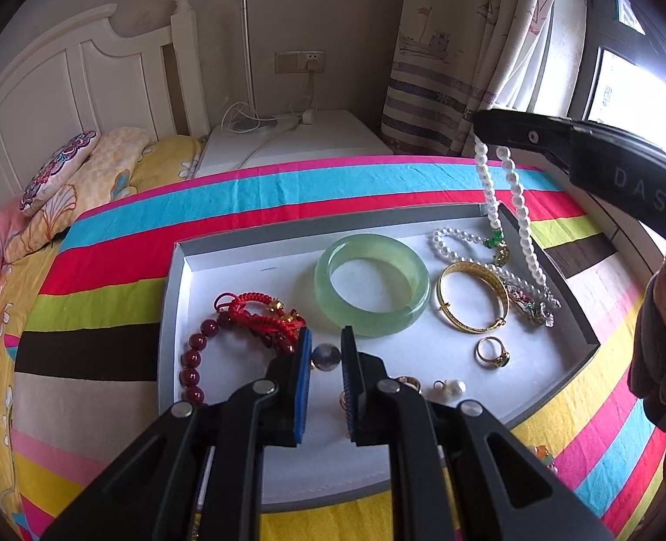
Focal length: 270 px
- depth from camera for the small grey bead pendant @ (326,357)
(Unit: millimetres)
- Depth: 116 millimetres.
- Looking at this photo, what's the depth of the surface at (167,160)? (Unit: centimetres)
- Somewhere near 63.3 centimetres.
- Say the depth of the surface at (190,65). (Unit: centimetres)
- The camera is 58.7 centimetres from the surface at (190,65).
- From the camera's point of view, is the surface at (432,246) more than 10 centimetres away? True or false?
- true
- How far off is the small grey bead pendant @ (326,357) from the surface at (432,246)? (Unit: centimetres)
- The distance is about 14.7 centimetres.
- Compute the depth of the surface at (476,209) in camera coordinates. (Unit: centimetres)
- Its depth is about 22.2 centimetres.
